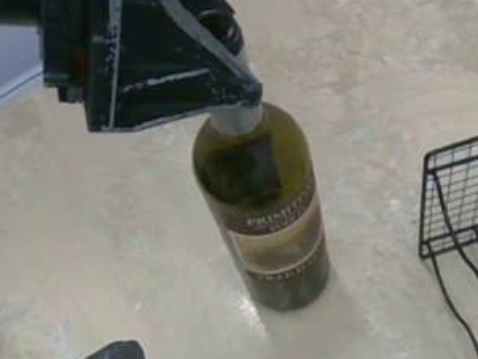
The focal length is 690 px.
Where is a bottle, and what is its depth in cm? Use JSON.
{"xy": [252, 150], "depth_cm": 40.3}
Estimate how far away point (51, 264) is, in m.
0.627
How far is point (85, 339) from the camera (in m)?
0.592
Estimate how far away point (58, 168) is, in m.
0.672
